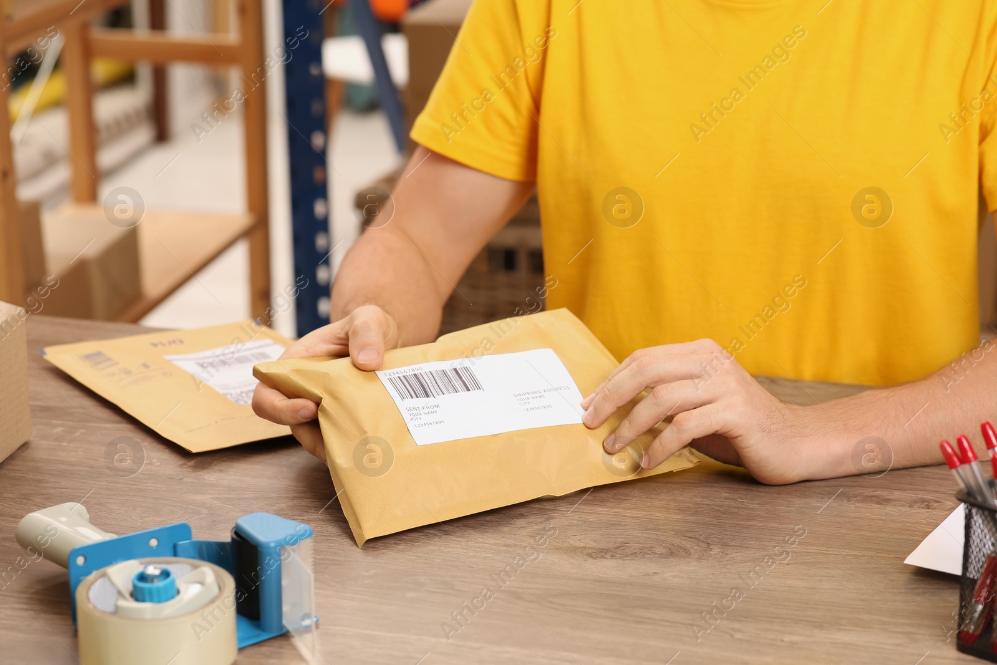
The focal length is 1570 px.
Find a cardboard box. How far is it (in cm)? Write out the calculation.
Pixel: (90, 263)
Edge pixels: (71, 204), (107, 319)
Apparent size = √((107 - 71)² + (319 - 204)²) = 121 px
Real size ≈ 15.6 cm
Depth = focal length × real size / apparent size = 1570 × 15.6 / 121 = 202.4 cm
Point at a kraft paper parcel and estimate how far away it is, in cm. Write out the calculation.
Pixel: (472, 462)
Edge pixels: (262, 381), (693, 453)
Apparent size = √((693 - 262)² + (453 - 381)²) = 437 px
Real size ≈ 28.9 cm
Depth = focal length × real size / apparent size = 1570 × 28.9 / 437 = 103.8 cm
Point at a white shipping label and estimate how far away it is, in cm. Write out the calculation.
Pixel: (483, 395)
Edge pixels: (393, 399), (581, 393)
Apparent size = √((581 - 393)² + (399 - 393)²) = 188 px
Real size ≈ 12.7 cm
Depth = focal length × real size / apparent size = 1570 × 12.7 / 188 = 106.1 cm
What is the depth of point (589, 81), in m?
1.345
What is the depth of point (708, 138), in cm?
132.8
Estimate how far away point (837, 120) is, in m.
1.276
